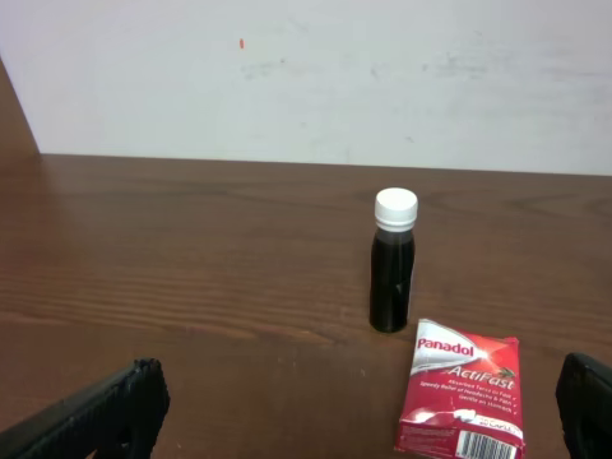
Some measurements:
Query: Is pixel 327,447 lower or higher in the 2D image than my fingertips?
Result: Pixel 327,447 is lower in the 2D image.
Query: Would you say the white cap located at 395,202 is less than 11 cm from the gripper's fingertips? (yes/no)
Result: No.
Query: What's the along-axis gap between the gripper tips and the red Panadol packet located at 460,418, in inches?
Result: About 3.6 in, forward only.
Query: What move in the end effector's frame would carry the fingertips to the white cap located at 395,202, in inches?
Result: The gripper should go 1.2 in right, 1.4 in down and 7.6 in forward.
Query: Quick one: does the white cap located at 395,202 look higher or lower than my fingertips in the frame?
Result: In the frame, the white cap located at 395,202 appears higher than the fingertips.
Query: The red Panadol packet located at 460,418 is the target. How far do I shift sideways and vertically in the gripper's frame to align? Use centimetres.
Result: Shift 6.2 cm right and 12.6 cm down.
